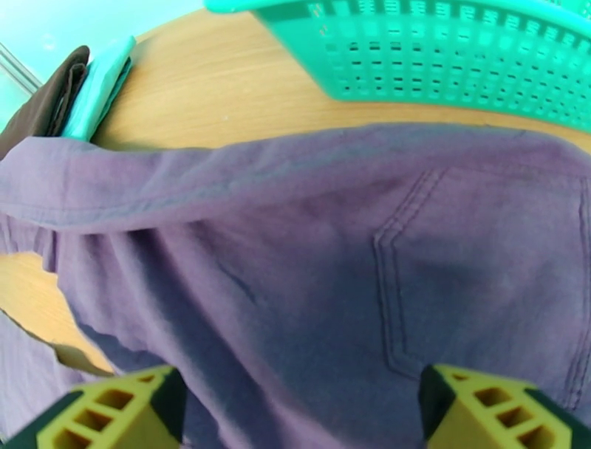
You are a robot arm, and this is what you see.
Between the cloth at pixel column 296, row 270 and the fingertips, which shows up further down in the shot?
The fingertips are further down in the shot.
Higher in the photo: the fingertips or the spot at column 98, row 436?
In the photo, the fingertips appear higher than the spot at column 98, row 436.
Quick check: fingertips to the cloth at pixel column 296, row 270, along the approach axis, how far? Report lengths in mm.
Approx. 70 millimeters.
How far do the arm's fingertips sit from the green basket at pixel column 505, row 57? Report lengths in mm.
That's about 162 millimeters.
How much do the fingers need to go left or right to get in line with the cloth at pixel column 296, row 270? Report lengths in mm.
Looks like 6 millimeters to the left.
